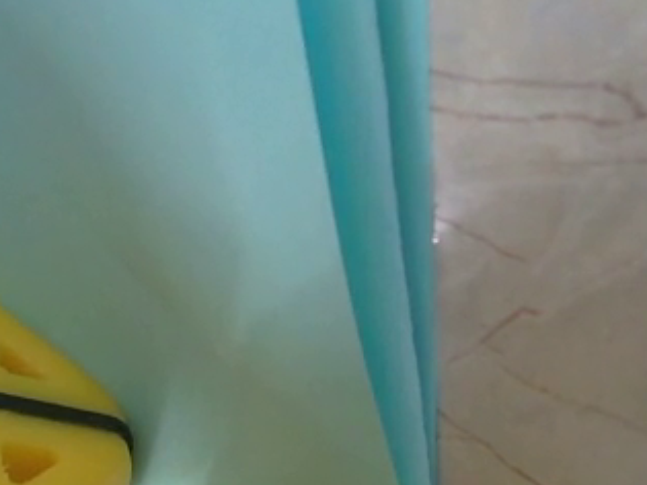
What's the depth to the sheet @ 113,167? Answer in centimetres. Around 6.9cm.
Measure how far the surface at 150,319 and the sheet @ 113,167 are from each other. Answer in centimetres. Roughly 1.5cm in a straight line.
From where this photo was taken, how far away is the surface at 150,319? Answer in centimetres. Approximately 7.4cm.
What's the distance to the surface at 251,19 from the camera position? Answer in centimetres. 5.8cm from the camera.
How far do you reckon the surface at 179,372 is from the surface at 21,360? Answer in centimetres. Somewhere around 1.8cm.
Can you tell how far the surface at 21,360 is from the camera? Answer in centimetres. Roughly 8.0cm.
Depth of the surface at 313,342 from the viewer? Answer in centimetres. 6.6cm, roughly.
